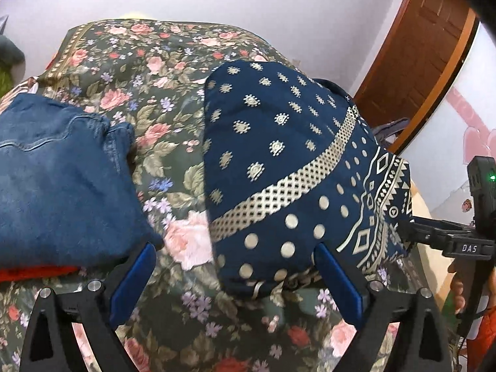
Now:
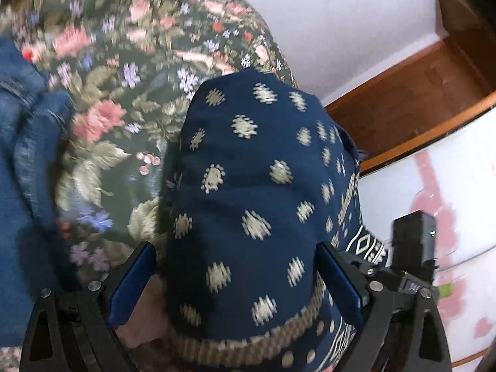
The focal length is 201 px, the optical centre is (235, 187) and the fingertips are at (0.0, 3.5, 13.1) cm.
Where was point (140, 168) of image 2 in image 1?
[186, 149]
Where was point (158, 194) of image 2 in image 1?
[201, 160]
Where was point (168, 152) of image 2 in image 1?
[202, 134]
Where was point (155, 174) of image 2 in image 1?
[197, 150]
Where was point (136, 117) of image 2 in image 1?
[178, 126]
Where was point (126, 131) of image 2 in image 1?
[173, 132]
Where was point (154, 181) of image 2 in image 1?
[197, 154]
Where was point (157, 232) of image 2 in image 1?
[203, 180]
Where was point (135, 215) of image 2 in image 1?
[187, 174]
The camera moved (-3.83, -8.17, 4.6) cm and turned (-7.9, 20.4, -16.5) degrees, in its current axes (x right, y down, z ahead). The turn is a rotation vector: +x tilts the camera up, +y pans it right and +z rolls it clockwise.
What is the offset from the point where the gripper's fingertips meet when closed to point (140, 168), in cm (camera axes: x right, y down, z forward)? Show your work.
Same point in image 1: (186, 149)
Lens distortion: small
With the camera's turn undone = (186, 149) rotated by (7.9, -20.4, 16.5) degrees = (117, 84)
Parallax in y = 84 - 168 = -84 px
Pixels from centre = 84 - 187 = -103 px
Depth = (focal length * move down - pixels from centre * move ahead) / parallax = (201 * (-8.17) - (-103) * 4.6) / (-84) = (-1642.17 - (-473.8)) / (-84) = -1168.37 / (-84) = 13.9 cm
Right of the camera ≈ -7.2 cm
Down from the camera ≈ -1.5 cm
Offset = (right, down, depth) - fingertips = (-7.2, -1.5, 13.9) - (0.0, 3.5, 13.1) = (-7.2, -5.0, 0.8) cm
Is that point where the fingertips would close? no
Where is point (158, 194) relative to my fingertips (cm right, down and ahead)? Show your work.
Same point in image 1: (201, 160)
Lens distortion: small
With the camera's turn undone = (201, 160) rotated by (7.9, -20.4, 16.5) degrees = (133, 104)
Parallax in y = 104 - 194 = -90 px
Pixels from centre = 104 - 187 = -83 px
Depth = (focal length * move down - pixels from centre * move ahead) / parallax = (201 * (-8.17) - (-83) * 4.6) / (-90) = (-1642.17 - (-381.8)) / (-90) = -1260.37 / (-90) = 14.0 cm
Right of the camera ≈ -5.7 cm
Down from the camera ≈ 0.5 cm
Offset = (right, down, depth) - fingertips = (-5.7, 0.5, 14.0) - (0.0, 3.5, 13.1) = (-5.7, -3.0, 0.9) cm
Is that point where the fingertips would close? no
